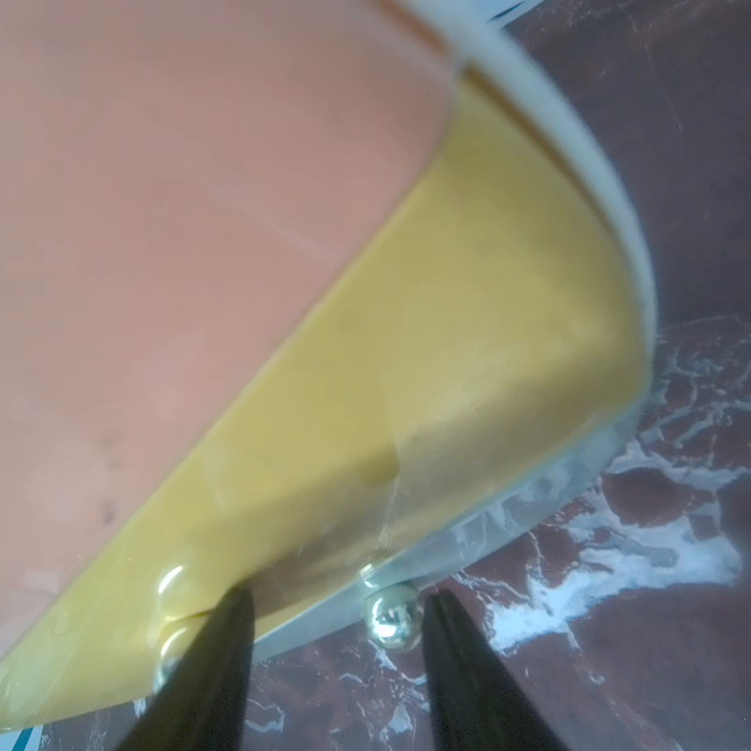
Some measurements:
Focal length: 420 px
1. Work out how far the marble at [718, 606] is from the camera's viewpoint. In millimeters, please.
around 141 millimeters
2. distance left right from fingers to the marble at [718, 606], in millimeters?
right by 128 millimeters
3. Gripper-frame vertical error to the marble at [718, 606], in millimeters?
down by 41 millimeters
